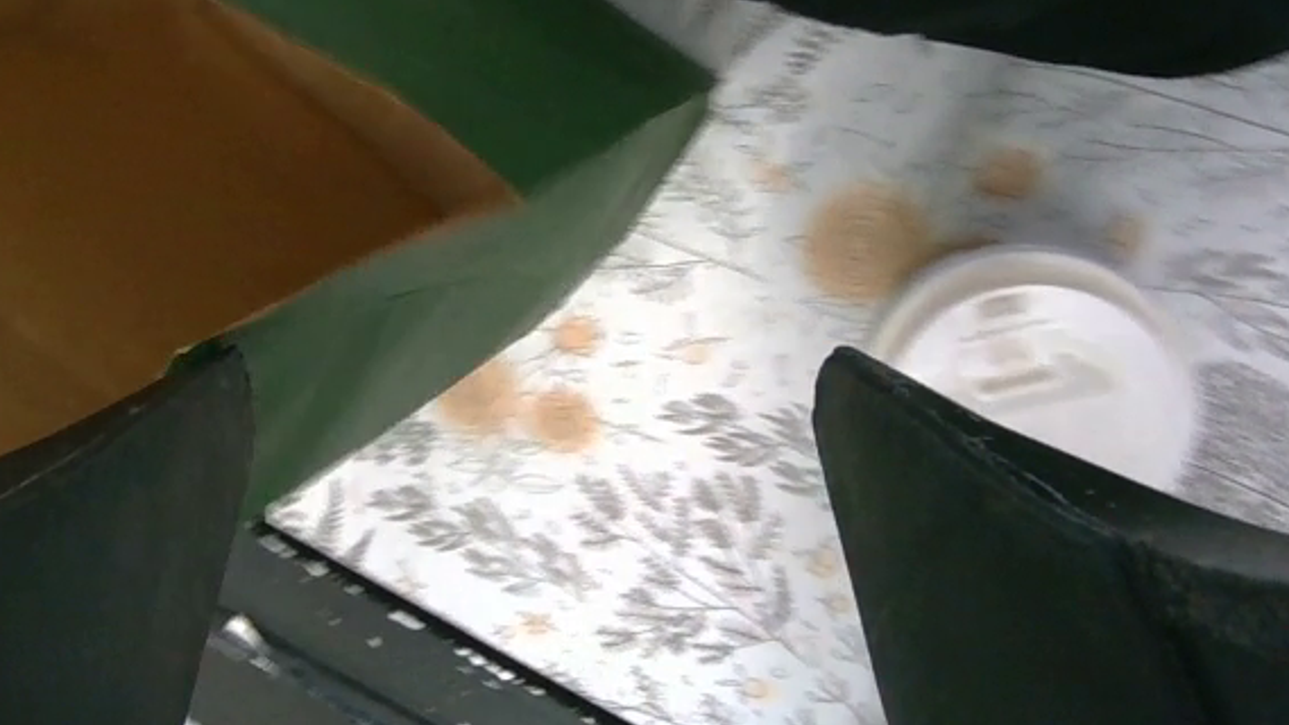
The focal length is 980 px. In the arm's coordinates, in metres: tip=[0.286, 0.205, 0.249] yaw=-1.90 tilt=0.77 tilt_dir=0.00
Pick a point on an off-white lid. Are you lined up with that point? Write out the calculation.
Off-white lid: at (1018, 327)
Spot straight below the gripper: (727, 194)
Gap right in the image: about 0.089 m
Gap up in the image: about -0.023 m
Image right, in the arm's axes = (cos(yaw), sin(yaw)) = (cos(-1.90), sin(-1.90)) = (-0.323, -0.946)
Image up, in the arm's axes = (-sin(yaw), cos(yaw)) = (0.946, -0.323)
Move = gap right * image right + gap up * image up = 0.089 * (-0.323, -0.946) + (-0.023) * (0.946, -0.323) = (-0.051, -0.077) m
Target = tip + move = (0.286, 0.205) + (-0.051, -0.077) = (0.235, 0.128) m
Length of the move = sqrt((-0.051)^2 + (-0.077)^2) = 0.092 m
Lined up (within 0.02 m)? 0.092 >= 0.02, so no
